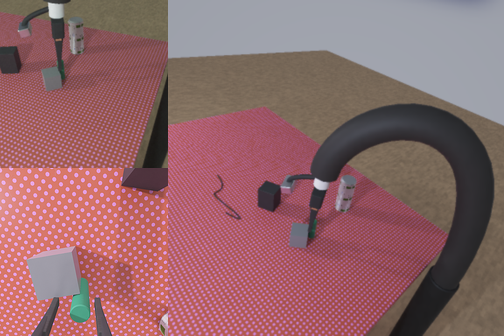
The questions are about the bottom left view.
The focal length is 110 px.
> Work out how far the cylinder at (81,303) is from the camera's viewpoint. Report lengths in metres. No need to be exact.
0.11 m
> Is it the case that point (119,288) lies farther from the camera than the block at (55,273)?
yes
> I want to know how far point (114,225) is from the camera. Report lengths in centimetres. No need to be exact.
16 cm
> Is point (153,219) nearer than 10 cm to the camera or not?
no
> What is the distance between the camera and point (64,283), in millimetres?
126 mm
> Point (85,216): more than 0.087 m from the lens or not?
yes
